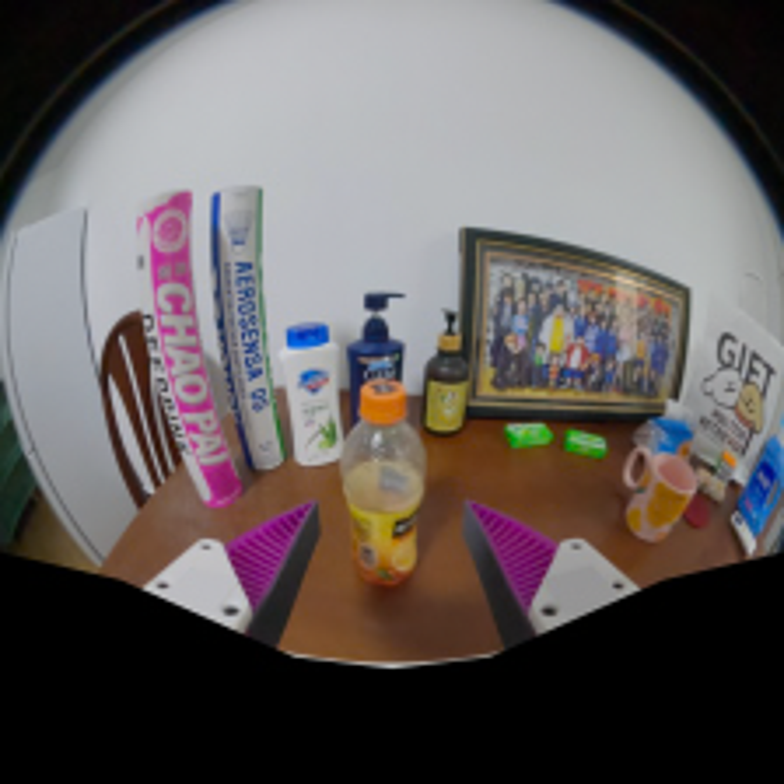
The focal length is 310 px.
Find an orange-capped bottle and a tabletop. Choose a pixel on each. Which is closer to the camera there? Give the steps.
Orange-capped bottle: pixel (383, 491), depth ≈ 20.8 cm
Tabletop: pixel (211, 526), depth ≈ 31.5 cm
Comparison: 20.8 < 31.5
Answer: orange-capped bottle
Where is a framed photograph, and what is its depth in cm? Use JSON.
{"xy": [575, 337], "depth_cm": 51.9}
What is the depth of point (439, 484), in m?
0.418
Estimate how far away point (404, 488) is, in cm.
21.1
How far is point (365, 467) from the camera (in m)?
0.205
